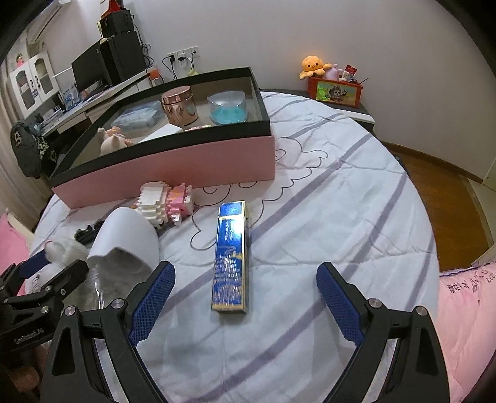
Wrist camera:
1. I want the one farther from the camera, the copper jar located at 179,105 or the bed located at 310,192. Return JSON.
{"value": "copper jar"}
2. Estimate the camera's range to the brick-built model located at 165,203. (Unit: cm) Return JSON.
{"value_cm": 14.7}
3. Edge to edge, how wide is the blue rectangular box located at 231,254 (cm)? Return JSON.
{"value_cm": 2.0}
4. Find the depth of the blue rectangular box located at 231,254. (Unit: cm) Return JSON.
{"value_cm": 11.8}
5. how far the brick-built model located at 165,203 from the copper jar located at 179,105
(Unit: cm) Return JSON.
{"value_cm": 16.3}
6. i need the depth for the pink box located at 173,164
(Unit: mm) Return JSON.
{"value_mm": 151}
